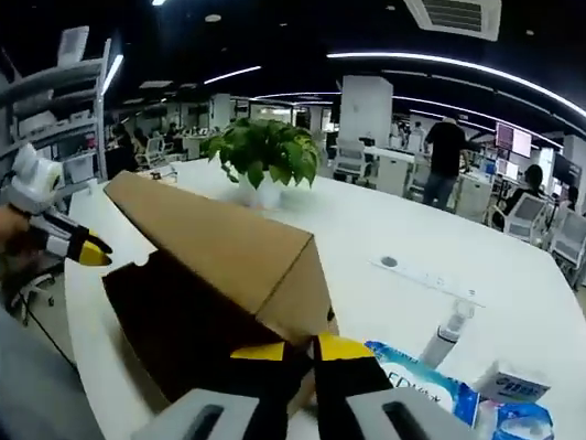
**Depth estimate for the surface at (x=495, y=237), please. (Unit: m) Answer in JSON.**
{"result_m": 0.64}

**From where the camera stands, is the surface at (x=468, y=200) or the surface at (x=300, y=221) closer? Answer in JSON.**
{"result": "surface at (x=300, y=221)"}

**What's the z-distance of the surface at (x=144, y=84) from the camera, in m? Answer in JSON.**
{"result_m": 4.46}

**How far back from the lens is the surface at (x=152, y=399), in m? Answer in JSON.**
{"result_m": 0.17}

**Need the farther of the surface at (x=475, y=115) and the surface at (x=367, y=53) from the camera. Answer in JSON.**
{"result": "surface at (x=475, y=115)"}

